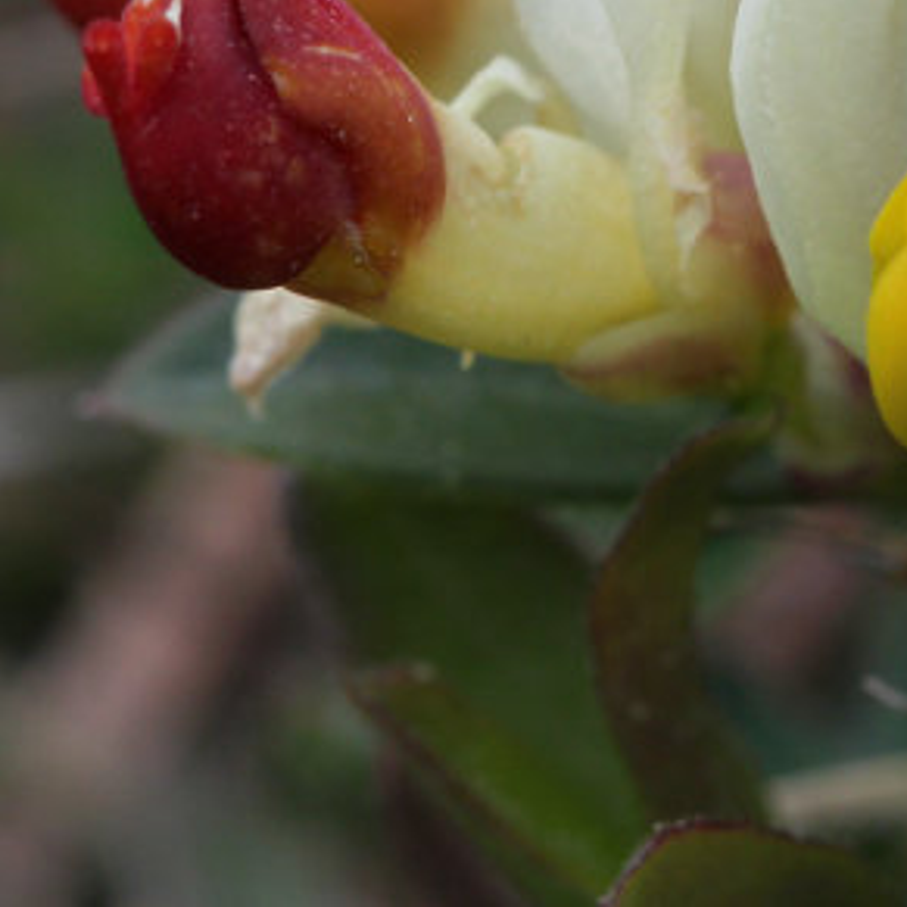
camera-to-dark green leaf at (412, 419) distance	8.1 cm
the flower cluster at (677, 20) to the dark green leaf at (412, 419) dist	1.5 cm
